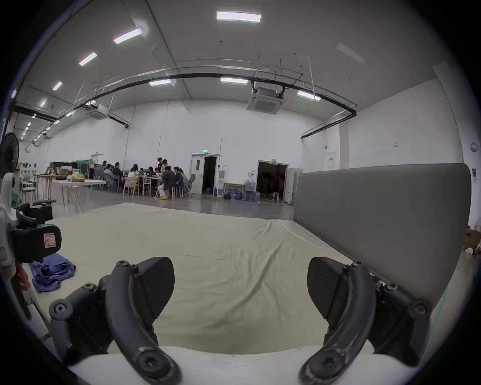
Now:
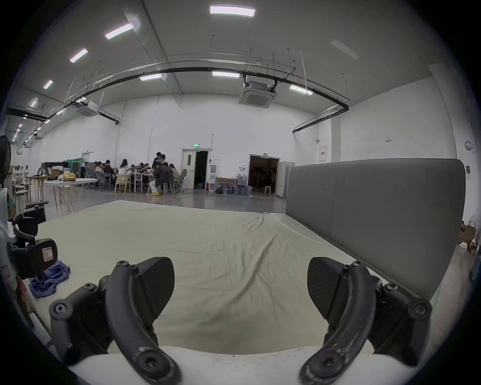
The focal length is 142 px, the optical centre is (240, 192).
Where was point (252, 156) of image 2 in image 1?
[260, 162]
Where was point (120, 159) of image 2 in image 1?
[130, 162]
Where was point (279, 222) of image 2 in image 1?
[286, 229]
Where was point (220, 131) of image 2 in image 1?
[228, 137]
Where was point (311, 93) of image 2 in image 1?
[319, 99]
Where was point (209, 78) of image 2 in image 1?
[218, 84]
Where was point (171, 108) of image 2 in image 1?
[180, 114]
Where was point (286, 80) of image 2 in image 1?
[294, 86]
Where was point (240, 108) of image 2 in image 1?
[249, 114]
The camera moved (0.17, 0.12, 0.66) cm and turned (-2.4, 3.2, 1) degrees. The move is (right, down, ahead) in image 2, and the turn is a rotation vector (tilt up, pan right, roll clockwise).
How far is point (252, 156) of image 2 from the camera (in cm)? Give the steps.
Same point in image 1: (260, 162)
Lens distortion: small
Corrected for the turn = (260, 162) rotated by (2.4, -3.2, -1) degrees = (252, 156)
Shift in x = 252 − 252 = 0 px, too small to triangulate
Estimated depth ≈ 745.0 cm
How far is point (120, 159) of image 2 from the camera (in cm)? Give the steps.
Same point in image 1: (130, 162)
Lens distortion: too large to triangulate
Estimated depth ≈ 614.7 cm
